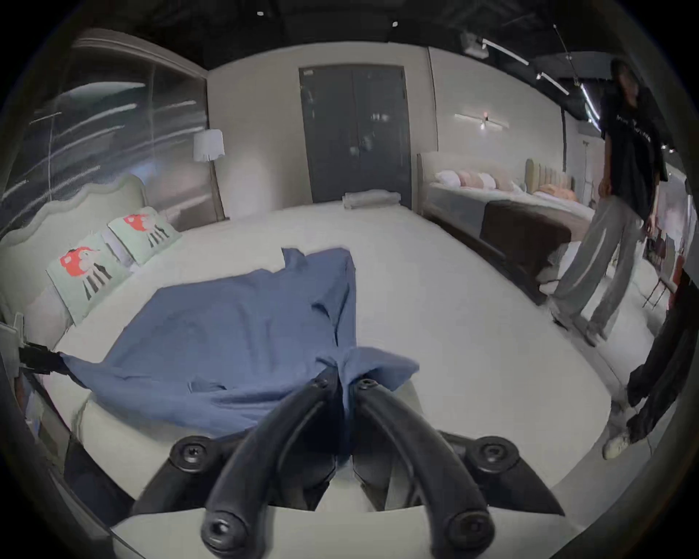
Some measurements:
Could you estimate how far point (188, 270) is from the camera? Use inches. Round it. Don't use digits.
twenty-three inches
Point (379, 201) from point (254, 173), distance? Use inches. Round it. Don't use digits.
ninety-one inches
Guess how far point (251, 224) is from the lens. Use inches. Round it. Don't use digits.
forty-one inches
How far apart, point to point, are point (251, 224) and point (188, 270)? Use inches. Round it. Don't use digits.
twenty-one inches
